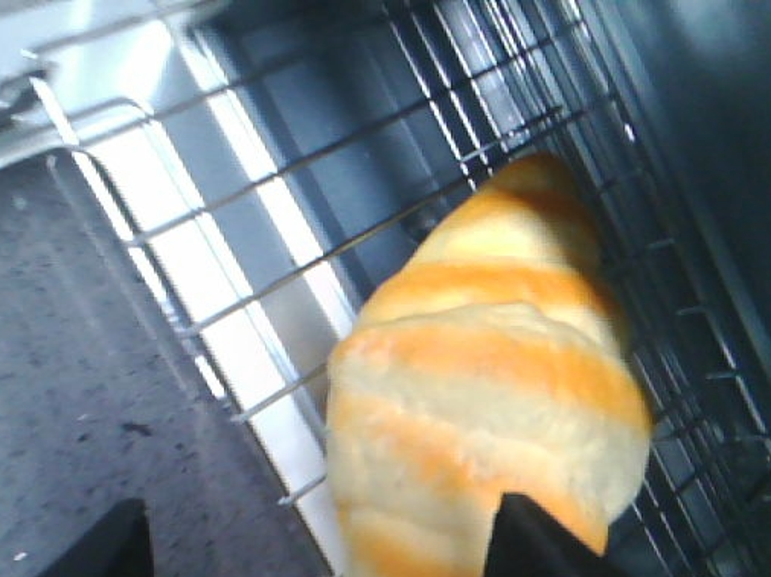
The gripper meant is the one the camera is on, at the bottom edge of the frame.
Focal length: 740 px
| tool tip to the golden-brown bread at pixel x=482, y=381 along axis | 46 millimetres |
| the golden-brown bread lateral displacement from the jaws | 31 millimetres right |
